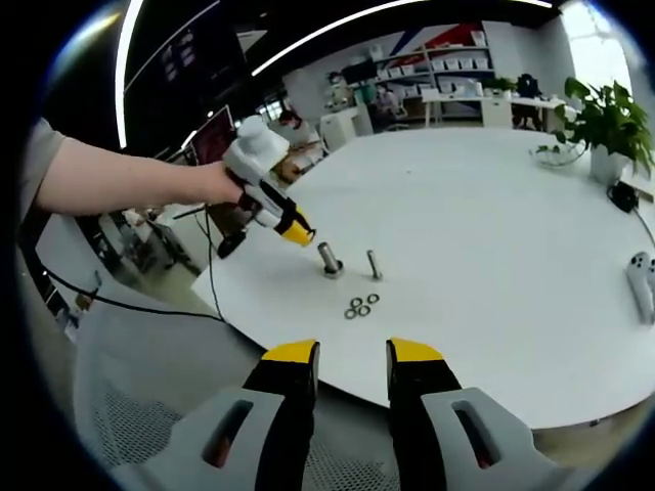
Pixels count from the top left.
[request] From this vantage point, how far off is the point at (x=434, y=321)? (in centimeters) Number only.
[reply] 25.8
[request] 22 centimeters — is the point at (x=474, y=217) closer than that to the camera? Yes or no?
[reply] No
[request] How far from the point at (x=401, y=324) is the point at (x=474, y=217)? (in centimeters) Number only.
[reply] 26.9
[request] In the actual world, the point at (x=419, y=101) is how far from the point at (x=464, y=370)? (in centimeters) Number only.
[reply] 531.4
[request] camera to the point at (x=419, y=101) distance pls
(in centimeters) Number only.
[reply] 393.1
[request] What is the Euclidean distance between the point at (x=434, y=321) and the point at (x=424, y=70)? (in centimeters) Number only.
[reply] 543.8
[request] From where the camera sits, does the point at (x=464, y=370) lie nearer than the point at (x=401, y=324)? Yes or no?
[reply] Yes
[request] Camera-wise, the point at (x=424, y=70) or the point at (x=378, y=139), which is closer?
[reply] point at (x=378, y=139)
